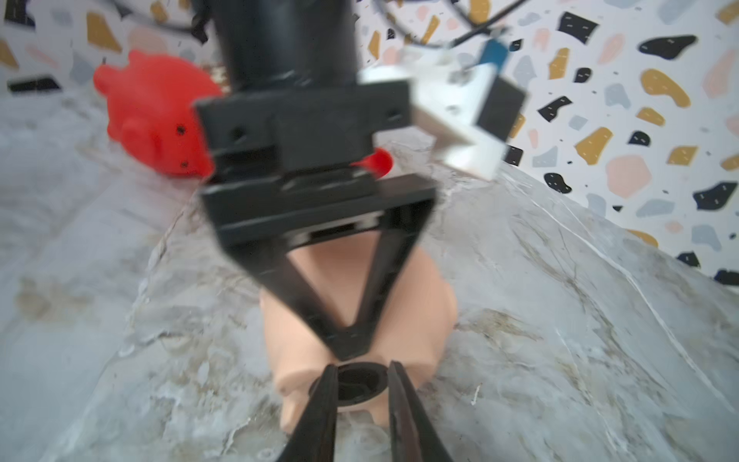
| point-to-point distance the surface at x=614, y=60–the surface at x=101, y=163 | 678 mm |
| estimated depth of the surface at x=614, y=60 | 372 mm |
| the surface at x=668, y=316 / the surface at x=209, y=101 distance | 460 mm |
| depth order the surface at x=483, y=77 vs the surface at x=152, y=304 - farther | the surface at x=152, y=304 |
